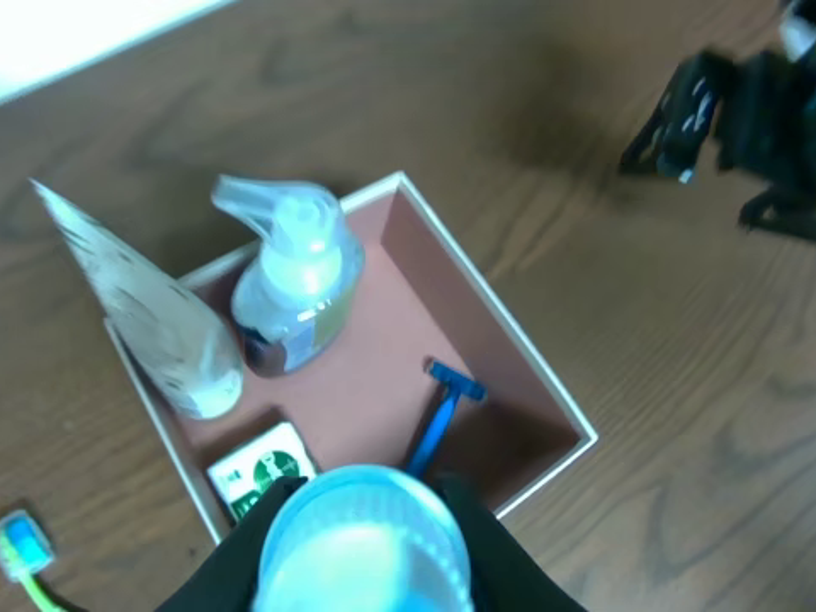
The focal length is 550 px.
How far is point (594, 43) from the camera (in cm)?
52.3
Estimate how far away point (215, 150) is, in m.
0.438
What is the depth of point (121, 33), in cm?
45.0
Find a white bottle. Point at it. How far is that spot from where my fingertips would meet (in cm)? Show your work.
Where the fingertips would meet: pixel (348, 502), depth ~ 9.5 cm
White bottle: pixel (296, 283), depth ~ 26.9 cm
Forward = object depth - fingertip depth = 26.9 - 9.5 = 17.4 cm
Right of the fingertips ~ -2.7 cm
Down from the fingertips ~ -4.6 cm
Distance = sqrt(forward**2 + right**2 + down**2) = sqrt(17.4**2 + (-2.7)**2 + (-4.6)**2) = 18.2 cm
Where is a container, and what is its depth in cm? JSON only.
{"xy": [429, 313], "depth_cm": 40.2}
